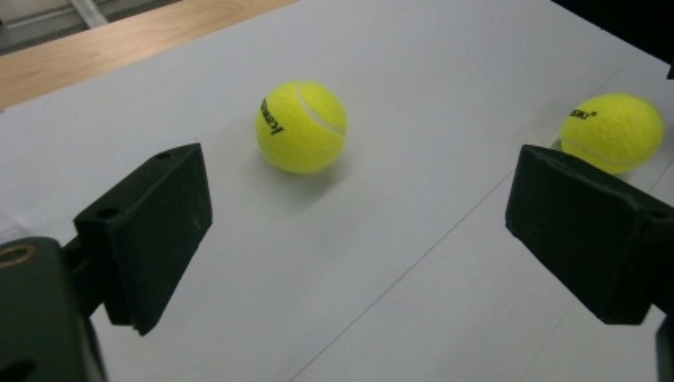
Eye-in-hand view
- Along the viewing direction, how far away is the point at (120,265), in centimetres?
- 6.4 cm.
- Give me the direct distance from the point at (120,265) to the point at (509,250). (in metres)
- Just about 0.258 m.
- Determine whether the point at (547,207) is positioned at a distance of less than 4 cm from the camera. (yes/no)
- no
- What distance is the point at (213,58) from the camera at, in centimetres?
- That's 33.0 cm.
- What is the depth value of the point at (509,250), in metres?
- The depth is 0.256 m.
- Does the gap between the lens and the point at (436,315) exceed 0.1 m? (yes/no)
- yes
